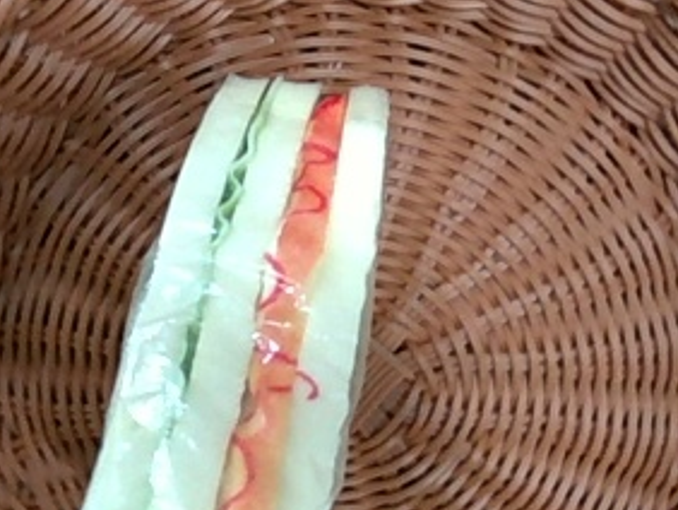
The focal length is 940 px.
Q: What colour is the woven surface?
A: Brown
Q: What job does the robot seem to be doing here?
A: It seems to be picking up a wrapped item from a container or placing it there.
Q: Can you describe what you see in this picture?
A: A sandwich in clear plastic wrap is seen against a brown woven basket. It has pale bread with a thin green layer and a thicker orange-red filling with red squiggly strands. The basket's weave fans out from a point near the sandwich and fills the rest of the view.
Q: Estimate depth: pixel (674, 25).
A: about 9.2 inches
